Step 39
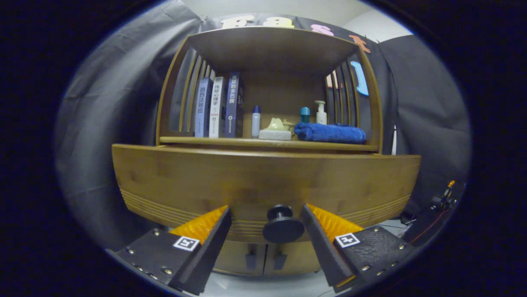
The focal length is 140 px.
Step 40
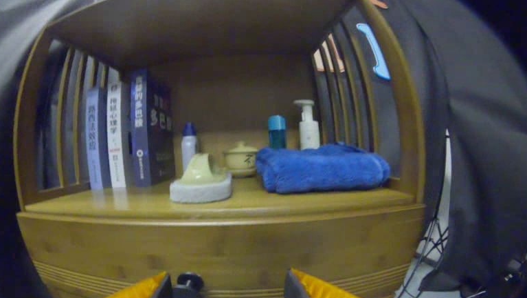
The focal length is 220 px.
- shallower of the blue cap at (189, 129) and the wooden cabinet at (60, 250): wooden cabinet
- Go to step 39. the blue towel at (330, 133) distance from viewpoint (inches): 13
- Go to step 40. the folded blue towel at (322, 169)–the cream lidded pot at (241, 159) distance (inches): 8
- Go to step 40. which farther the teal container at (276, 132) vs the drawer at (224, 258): teal container
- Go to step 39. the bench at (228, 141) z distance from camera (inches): 11
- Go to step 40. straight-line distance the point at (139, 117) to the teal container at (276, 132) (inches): 11
